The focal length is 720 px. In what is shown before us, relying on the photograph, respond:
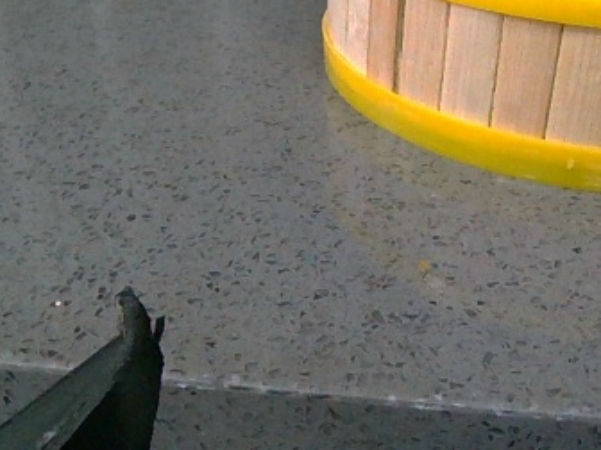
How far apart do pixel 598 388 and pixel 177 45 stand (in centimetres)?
23.6

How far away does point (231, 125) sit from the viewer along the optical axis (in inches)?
10.01

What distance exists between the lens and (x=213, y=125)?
0.25 meters

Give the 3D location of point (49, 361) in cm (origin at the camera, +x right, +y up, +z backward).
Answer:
(-5.4, -3.0, -16.4)

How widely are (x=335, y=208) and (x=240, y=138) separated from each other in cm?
5.4

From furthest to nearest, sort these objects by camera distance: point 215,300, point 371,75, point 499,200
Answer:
point 371,75, point 499,200, point 215,300

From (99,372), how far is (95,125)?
18.1 cm

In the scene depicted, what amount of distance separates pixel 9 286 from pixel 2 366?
27 millimetres

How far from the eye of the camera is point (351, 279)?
0.18m

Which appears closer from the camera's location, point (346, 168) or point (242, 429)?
point (242, 429)

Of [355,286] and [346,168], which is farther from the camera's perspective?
[346,168]

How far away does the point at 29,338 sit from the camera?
17.0 cm

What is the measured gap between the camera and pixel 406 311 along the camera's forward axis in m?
0.17

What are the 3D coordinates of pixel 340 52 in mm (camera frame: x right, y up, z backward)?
(15, 64, -263)

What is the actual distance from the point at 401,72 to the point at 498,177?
4.7 cm

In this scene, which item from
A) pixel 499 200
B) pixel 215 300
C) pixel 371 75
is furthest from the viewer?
pixel 371 75

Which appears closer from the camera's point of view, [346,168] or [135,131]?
[346,168]

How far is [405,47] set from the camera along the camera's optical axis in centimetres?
22.7

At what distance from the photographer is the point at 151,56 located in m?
0.31

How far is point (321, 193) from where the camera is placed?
21.6 cm

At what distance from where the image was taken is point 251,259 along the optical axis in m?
0.19

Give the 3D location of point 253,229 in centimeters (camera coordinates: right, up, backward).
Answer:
(-1.3, -0.1, -20.2)

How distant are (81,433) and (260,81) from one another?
0.725ft
